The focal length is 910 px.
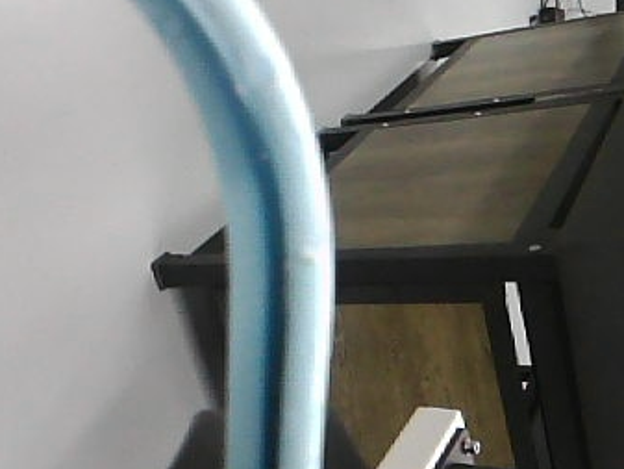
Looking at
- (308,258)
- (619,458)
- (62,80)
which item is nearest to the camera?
(308,258)

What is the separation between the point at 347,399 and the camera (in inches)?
55.50

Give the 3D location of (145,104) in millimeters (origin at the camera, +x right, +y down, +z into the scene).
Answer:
(-287, -224, 1565)

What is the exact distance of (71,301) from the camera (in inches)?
54.23

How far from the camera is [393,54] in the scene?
2.123 m

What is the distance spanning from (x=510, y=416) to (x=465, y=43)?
137.6 cm

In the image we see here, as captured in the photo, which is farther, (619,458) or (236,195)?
(619,458)

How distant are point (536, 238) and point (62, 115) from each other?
0.724m

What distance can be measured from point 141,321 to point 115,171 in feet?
0.837

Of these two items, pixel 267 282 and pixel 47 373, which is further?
pixel 47 373

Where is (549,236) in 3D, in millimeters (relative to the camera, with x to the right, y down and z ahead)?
(301, 2, 1186)

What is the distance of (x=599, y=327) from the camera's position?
3.590 ft

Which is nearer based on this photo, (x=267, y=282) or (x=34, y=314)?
(x=267, y=282)

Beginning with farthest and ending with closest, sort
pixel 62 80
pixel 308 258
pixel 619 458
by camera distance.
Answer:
1. pixel 62 80
2. pixel 619 458
3. pixel 308 258

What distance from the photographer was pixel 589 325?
1.105 metres

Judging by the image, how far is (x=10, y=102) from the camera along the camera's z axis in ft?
4.258

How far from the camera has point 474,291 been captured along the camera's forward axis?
4.017 feet

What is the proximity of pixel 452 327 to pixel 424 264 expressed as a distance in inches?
3.88

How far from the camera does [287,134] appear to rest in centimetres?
8.4

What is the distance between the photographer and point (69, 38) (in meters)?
1.408

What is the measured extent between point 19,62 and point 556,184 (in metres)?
0.798

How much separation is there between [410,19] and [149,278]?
3.361ft

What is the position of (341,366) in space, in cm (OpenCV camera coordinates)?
(4.5, 19.9, 138.2)
